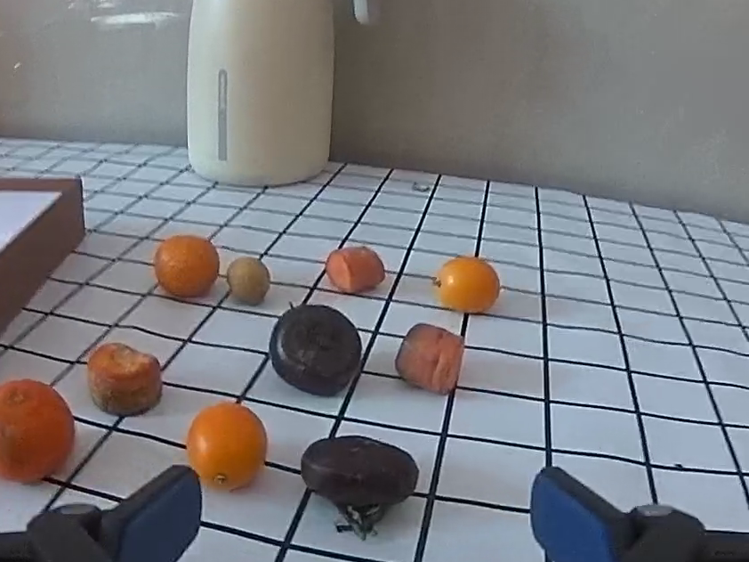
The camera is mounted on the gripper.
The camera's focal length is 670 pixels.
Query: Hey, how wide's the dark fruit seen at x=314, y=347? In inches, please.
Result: about 1.7 inches
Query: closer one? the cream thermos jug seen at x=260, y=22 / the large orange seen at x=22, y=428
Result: the large orange
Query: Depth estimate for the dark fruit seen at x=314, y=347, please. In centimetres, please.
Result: about 30.1 centimetres
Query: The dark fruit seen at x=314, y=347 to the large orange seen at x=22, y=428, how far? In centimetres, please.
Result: about 13.4 centimetres
